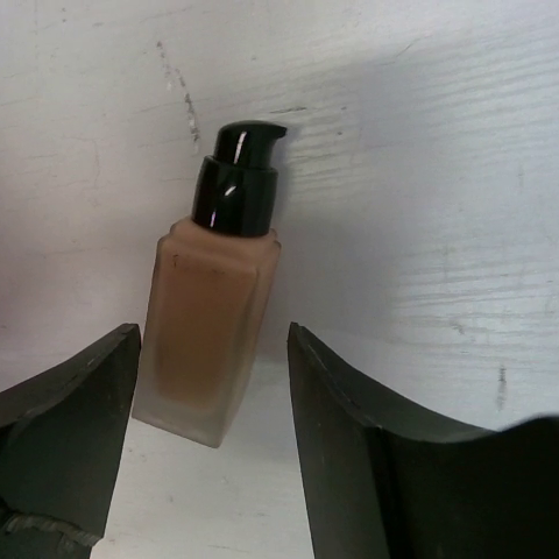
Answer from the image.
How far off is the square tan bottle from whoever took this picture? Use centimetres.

12.5

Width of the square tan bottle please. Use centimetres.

3.4

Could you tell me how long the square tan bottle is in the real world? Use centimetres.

9.9

